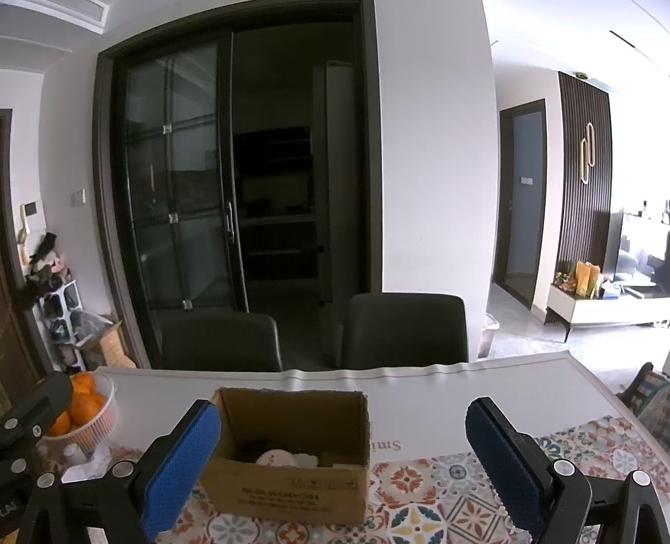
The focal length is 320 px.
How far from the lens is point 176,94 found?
137.7cm

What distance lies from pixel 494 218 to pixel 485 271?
11.43 inches

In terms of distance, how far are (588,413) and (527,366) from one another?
229 millimetres

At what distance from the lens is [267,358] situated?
0.792m

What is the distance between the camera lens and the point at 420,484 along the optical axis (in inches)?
16.27

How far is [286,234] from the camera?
3345 millimetres

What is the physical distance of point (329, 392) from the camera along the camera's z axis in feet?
1.462

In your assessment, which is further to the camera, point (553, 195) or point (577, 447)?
point (553, 195)

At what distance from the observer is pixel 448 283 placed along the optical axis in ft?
5.187

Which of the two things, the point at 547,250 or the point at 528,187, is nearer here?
the point at 547,250

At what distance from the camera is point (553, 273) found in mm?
2361

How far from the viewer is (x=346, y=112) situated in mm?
1541

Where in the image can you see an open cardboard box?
[296, 460]

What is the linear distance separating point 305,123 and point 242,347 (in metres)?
2.694

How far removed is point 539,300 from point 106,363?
3.550 m

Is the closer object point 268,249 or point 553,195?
point 553,195

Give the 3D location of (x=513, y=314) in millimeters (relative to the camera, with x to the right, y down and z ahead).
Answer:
(1732, 372, 2702)

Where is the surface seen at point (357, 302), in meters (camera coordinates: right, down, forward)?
(0.068, 0.090, 0.947)
